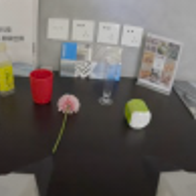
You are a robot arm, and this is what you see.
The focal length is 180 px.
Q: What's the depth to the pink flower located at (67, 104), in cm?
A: 50.0 cm
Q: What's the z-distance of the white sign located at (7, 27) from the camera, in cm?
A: 54.7 cm
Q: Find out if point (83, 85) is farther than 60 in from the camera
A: nope
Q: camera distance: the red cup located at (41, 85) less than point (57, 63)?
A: yep
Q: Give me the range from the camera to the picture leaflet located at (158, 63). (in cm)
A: 66.4 cm
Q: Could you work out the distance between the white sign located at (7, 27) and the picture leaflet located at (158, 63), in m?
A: 0.599 m
